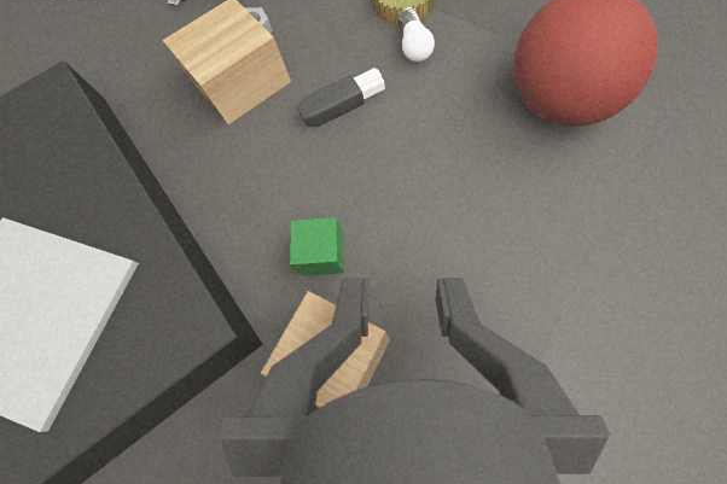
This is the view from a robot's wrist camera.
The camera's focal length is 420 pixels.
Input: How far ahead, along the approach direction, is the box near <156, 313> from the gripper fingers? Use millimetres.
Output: Still 8 mm.
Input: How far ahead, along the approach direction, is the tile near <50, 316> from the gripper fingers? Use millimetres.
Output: Still 7 mm.
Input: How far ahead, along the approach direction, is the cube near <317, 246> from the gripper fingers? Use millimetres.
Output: Still 39 mm.
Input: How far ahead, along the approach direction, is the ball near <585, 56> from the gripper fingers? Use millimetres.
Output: Still 71 mm.
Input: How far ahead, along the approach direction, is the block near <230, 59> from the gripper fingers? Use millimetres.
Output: Still 115 mm.
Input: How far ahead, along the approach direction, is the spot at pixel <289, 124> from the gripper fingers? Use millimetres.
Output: Still 121 mm.
